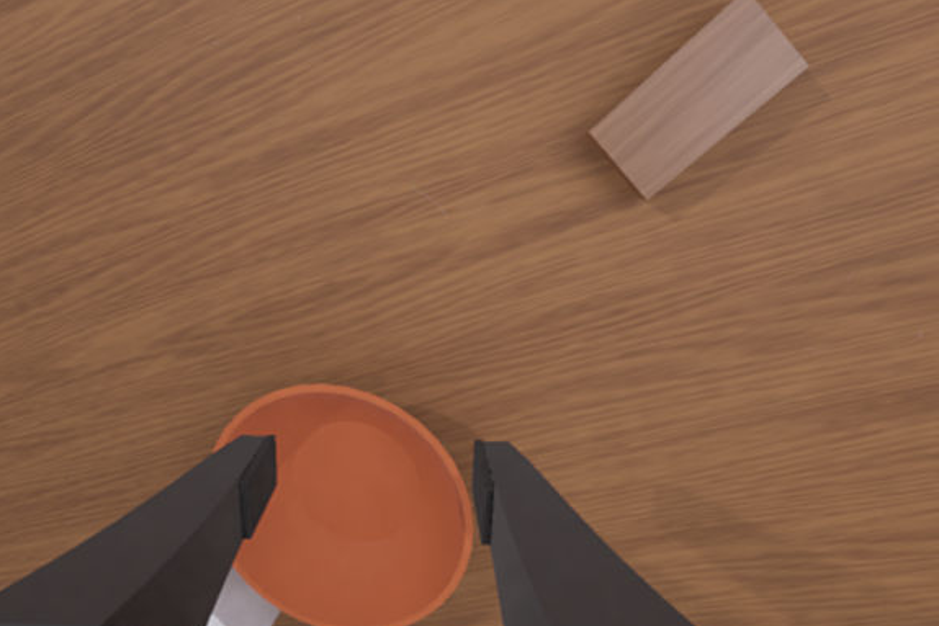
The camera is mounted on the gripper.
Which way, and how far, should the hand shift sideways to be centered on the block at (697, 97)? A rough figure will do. My estimate is 10 centimetres right.
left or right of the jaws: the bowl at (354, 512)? That's left.
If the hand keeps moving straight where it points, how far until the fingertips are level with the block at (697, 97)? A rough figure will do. 5 centimetres from the fingertips.
